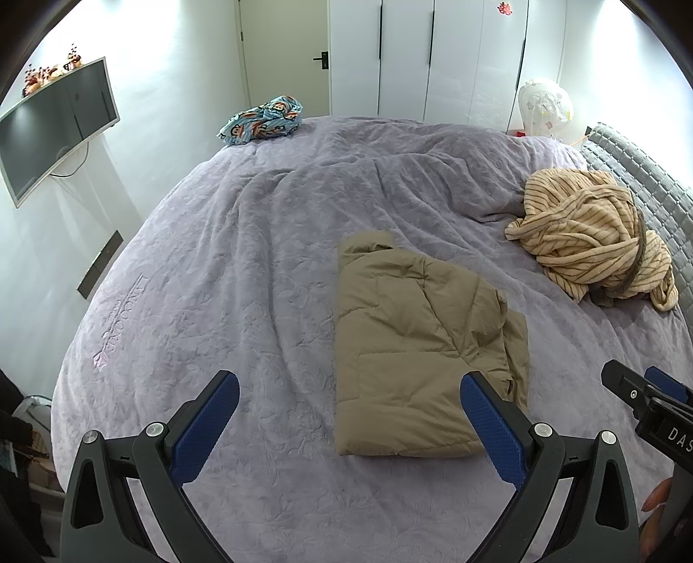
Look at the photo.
Operator: Kindly provide the distance between the purple bedspread at [243, 269] and the blue patterned garment at [262, 118]. I need it in cm.
Robot: 84.3
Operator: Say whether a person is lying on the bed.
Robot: No, nobody is lying on the bed.
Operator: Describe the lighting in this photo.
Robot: Bright and fairly even, with glare on the walls.
Operator: For the blue patterned garment at [262, 118] and the purple bedspread at [243, 269], whose distance to the camera is larger?
Robot: blue patterned garment
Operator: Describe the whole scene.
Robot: A bedroom is seen from above a large bed with a greyish-purple cover, with a folded khaki padded item in the middle, a crumpled beige striped cloth on the right and a blue patterned bundle at the far edge. A screen hangs on the left wall, and a door and pale cabinets stand at the back. Black gripper jaws with blue pads reach in from the bottom.
